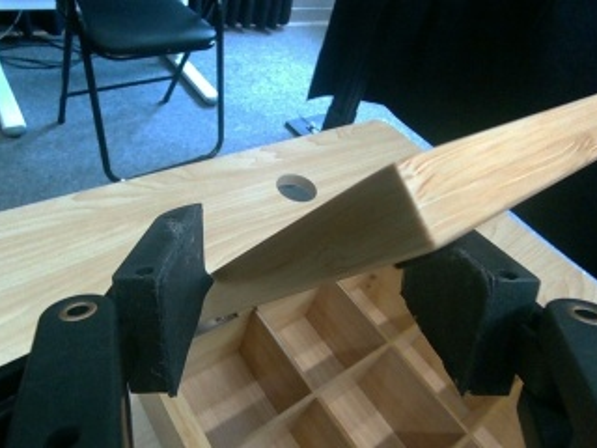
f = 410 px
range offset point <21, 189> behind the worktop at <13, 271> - 0.8m
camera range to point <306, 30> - 2.5m
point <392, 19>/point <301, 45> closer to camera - Point <392, 19>
